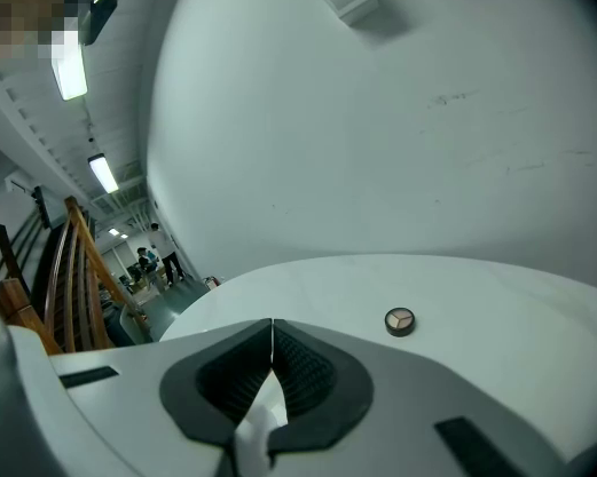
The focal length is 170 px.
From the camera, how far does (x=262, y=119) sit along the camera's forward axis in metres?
0.48

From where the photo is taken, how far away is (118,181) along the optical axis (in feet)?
6.82

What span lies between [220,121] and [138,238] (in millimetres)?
4810

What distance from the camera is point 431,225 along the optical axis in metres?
0.36

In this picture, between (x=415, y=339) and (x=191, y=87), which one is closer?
(x=415, y=339)

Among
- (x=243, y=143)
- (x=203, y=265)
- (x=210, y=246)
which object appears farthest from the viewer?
(x=203, y=265)

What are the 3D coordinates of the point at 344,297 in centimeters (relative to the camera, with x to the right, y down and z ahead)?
(10.5, 13.4, 38.1)

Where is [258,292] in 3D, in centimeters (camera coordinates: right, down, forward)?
(-12.8, 17.6, 53.8)

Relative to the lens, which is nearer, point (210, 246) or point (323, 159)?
point (323, 159)

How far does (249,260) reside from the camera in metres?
1.01

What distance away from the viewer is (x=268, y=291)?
52.5 centimetres

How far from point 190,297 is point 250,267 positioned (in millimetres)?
2444

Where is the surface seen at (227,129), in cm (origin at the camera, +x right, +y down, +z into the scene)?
(-27.8, -44.5, 59.7)

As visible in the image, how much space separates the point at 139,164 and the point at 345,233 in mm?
3735

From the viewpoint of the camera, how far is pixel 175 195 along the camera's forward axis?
1.44 meters

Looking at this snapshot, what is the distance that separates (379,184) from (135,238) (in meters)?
5.35

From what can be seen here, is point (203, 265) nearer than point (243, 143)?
No

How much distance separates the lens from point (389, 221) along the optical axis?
0.42 m

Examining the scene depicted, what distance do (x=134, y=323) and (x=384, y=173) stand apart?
2.90 m

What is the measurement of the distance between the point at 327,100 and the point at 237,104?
352 millimetres

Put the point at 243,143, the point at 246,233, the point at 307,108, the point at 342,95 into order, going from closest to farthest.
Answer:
the point at 342,95
the point at 307,108
the point at 243,143
the point at 246,233

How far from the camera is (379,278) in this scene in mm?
392

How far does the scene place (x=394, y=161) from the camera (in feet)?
1.13
